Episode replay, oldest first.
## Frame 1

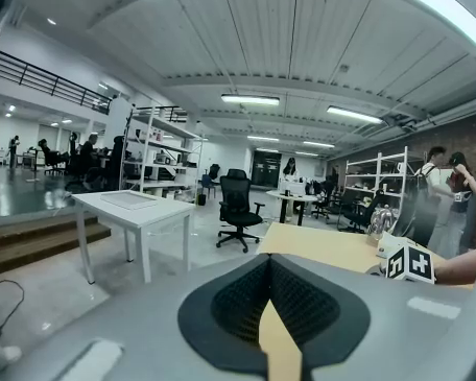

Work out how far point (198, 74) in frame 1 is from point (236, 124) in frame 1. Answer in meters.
2.27 metres
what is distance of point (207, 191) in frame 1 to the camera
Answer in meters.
5.85 metres
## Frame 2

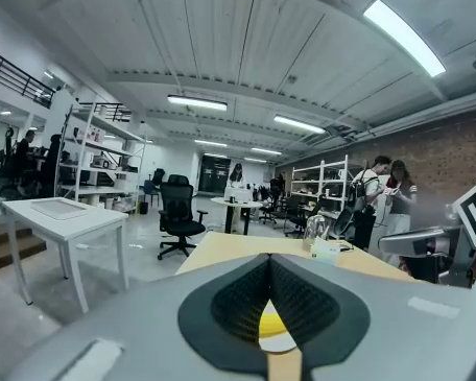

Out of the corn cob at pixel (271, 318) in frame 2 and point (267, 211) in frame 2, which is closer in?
the corn cob at pixel (271, 318) in frame 2
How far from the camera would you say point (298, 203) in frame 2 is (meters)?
3.80 metres
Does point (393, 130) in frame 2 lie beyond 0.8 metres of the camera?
yes
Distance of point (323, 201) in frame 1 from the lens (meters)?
4.14 metres
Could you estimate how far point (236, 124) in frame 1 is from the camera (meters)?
4.82 metres
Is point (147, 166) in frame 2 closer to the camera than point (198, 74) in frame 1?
no
